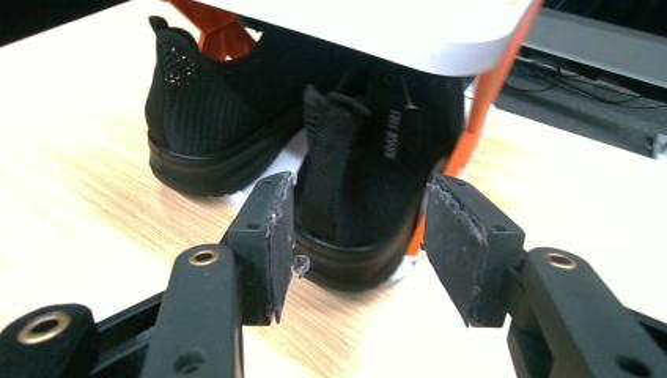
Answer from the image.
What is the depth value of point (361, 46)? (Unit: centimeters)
approx. 13 centimeters
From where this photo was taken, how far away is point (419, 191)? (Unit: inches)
approx. 9 inches
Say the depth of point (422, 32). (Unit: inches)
approx. 5 inches
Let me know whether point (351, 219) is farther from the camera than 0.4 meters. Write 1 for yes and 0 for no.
0
